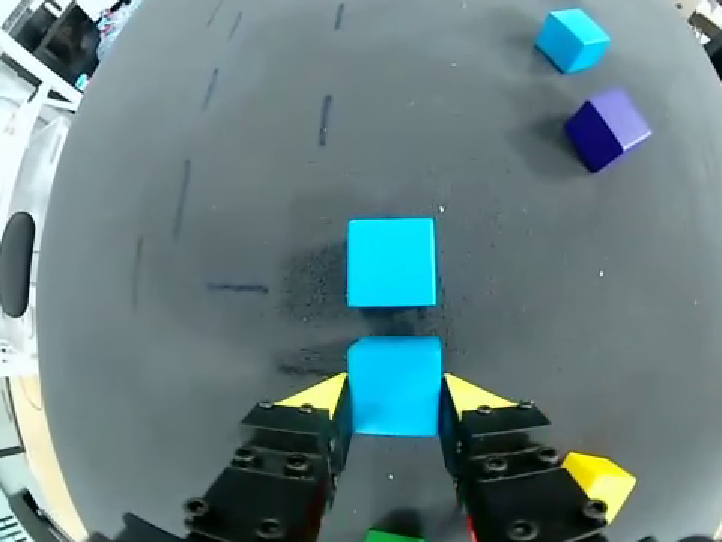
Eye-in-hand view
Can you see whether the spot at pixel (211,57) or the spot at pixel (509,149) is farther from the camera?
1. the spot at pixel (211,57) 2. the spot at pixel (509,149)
1
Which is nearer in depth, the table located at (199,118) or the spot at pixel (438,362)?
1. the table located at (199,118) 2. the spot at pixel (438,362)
2
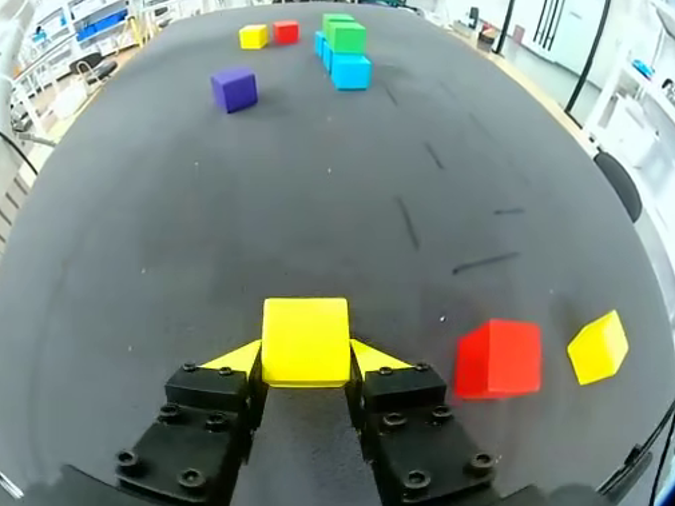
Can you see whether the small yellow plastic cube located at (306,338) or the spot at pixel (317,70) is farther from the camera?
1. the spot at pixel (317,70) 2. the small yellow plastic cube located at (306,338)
1
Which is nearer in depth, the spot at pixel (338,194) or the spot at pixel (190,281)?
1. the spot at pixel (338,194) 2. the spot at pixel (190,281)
2
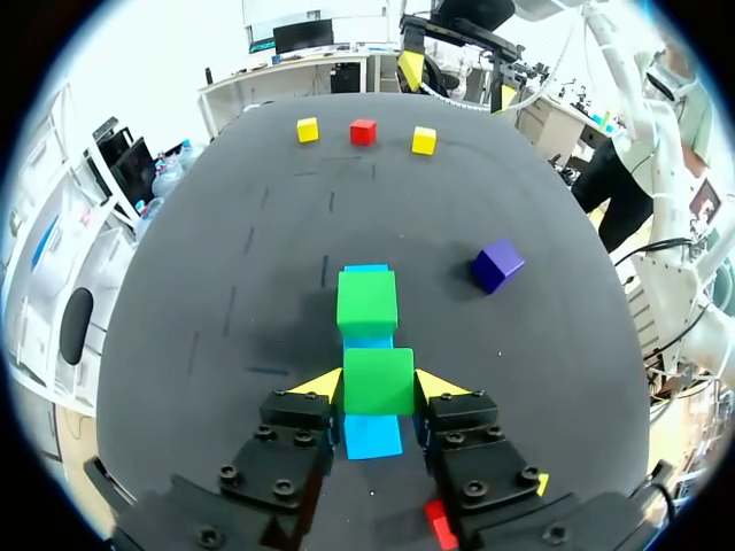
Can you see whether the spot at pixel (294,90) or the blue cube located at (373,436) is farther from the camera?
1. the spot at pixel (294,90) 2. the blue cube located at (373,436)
1
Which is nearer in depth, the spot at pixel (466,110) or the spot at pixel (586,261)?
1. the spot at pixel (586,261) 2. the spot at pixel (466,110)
1
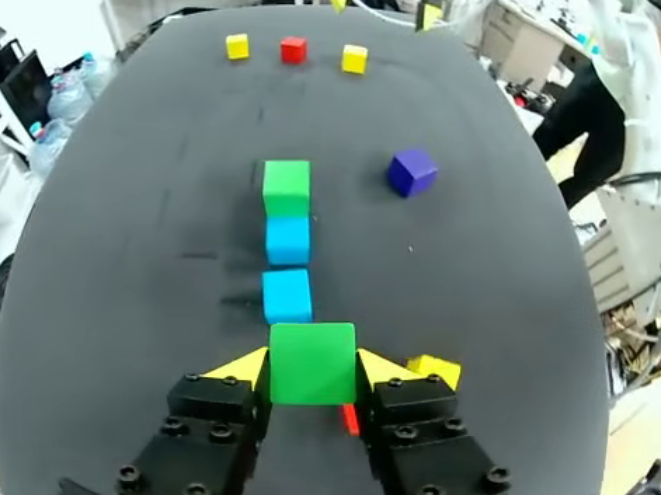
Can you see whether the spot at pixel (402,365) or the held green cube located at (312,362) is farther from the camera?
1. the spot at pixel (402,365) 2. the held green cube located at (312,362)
1
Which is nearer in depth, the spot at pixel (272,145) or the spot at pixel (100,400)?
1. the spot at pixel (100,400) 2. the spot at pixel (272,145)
1
